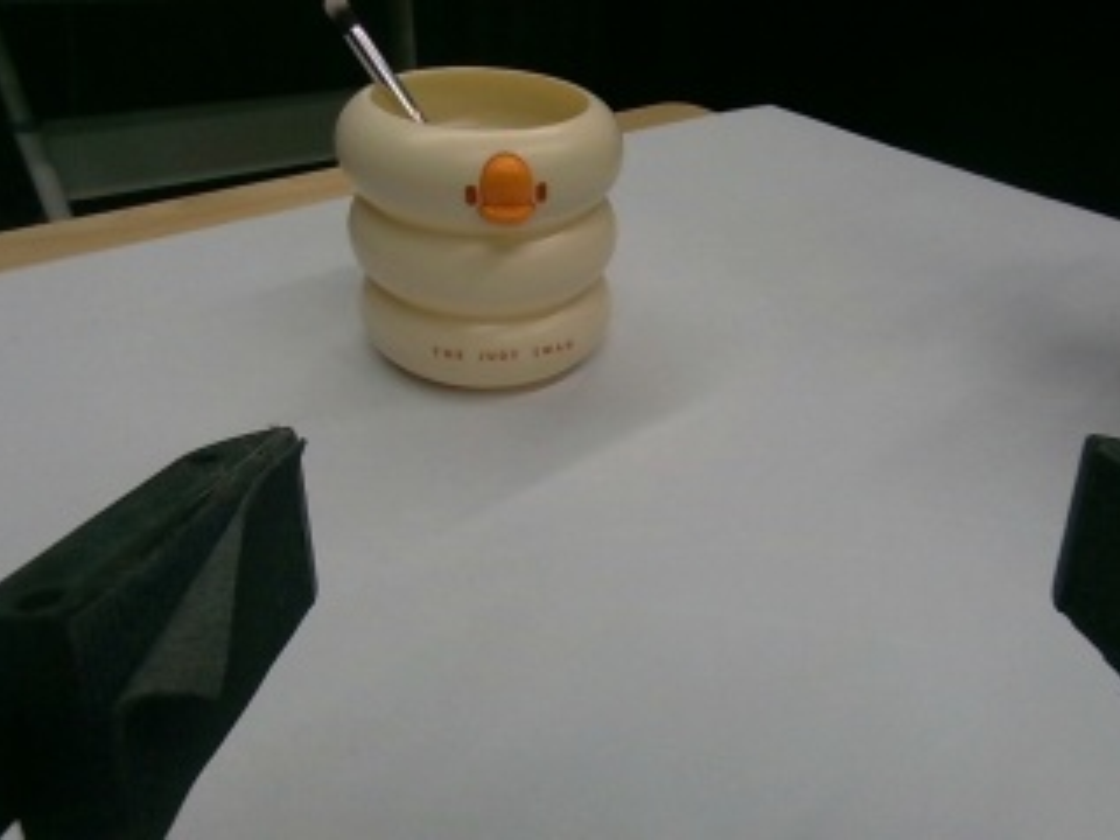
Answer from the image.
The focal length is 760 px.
will need to grip the little orange duck beak at column 505, row 187, how wide is it
In cm, please. Answer in JSON.
Answer: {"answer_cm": 1.8}
distance camera the little orange duck beak at column 505, row 187
In cm, please. Answer in JSON.
Answer: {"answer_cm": 24.0}
